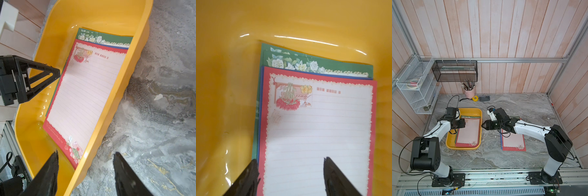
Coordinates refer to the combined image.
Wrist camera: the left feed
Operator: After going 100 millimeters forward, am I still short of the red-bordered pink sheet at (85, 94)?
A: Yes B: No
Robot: A
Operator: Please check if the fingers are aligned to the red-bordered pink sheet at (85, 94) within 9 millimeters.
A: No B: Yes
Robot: A
